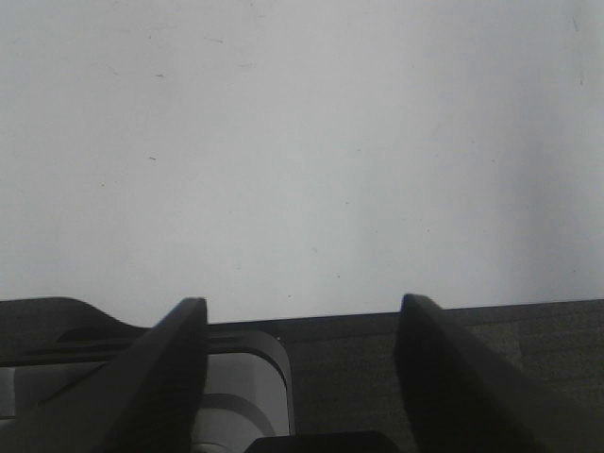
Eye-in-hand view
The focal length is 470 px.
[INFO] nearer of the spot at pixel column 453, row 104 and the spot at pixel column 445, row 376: the spot at pixel column 445, row 376
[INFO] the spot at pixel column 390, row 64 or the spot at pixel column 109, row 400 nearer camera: the spot at pixel column 109, row 400
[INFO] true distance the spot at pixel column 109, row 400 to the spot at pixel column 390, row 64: 0.276 m
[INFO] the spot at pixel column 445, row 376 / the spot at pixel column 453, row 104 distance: 0.245 m
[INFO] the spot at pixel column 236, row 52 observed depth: 0.309 m
